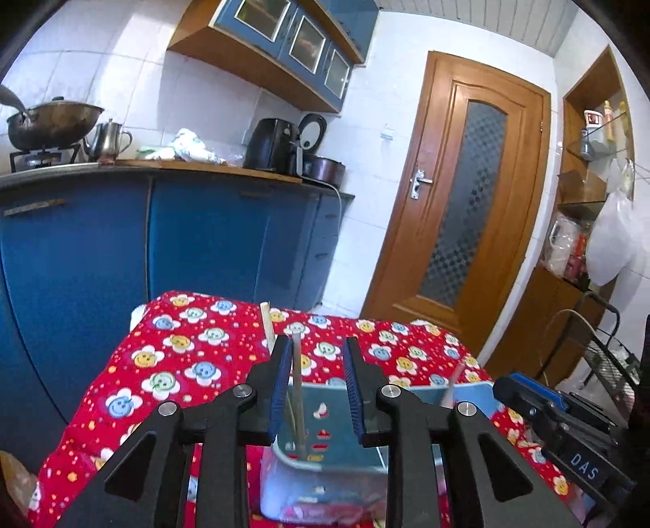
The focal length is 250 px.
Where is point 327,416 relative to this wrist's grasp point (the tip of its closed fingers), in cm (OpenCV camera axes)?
(0.6, 6.2, 2.6)

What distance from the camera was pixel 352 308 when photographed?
168.8 cm

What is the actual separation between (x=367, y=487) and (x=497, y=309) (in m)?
1.564

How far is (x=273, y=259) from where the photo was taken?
3.377 ft

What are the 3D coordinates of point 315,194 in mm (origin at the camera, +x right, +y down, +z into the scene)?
(-19, -388, 1123)

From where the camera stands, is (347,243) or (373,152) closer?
(373,152)

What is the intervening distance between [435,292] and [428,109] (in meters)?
1.129

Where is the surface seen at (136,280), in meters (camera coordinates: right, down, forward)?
(-0.443, 0.005, 0.492)

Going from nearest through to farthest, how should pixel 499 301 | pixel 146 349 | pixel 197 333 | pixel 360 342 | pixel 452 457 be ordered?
pixel 452 457
pixel 146 349
pixel 197 333
pixel 360 342
pixel 499 301

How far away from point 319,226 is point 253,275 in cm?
49.7

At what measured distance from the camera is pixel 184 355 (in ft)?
0.857

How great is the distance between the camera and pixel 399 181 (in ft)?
4.461

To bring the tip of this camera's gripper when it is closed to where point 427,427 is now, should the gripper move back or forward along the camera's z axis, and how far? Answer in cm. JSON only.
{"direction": "back", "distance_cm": 7.1}

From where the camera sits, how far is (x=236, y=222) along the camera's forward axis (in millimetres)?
752

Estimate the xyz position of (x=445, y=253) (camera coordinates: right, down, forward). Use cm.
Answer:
(74.0, -14.7, 133.6)

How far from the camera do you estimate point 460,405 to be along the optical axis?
2.58 inches

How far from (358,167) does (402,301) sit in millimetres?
876

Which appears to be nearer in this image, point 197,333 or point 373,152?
point 197,333

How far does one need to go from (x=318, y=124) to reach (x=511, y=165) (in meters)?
1.205

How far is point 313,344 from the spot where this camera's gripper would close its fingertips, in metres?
0.236

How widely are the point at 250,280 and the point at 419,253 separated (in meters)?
0.981

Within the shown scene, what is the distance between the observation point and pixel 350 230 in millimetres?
1567

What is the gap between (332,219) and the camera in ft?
4.603

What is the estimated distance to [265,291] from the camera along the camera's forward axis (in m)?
1.073

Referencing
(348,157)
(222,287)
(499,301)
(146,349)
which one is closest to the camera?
(146,349)

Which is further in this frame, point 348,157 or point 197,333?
point 348,157

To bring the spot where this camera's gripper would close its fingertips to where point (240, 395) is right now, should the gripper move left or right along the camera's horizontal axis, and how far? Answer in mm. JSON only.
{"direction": "left", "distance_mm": 26}
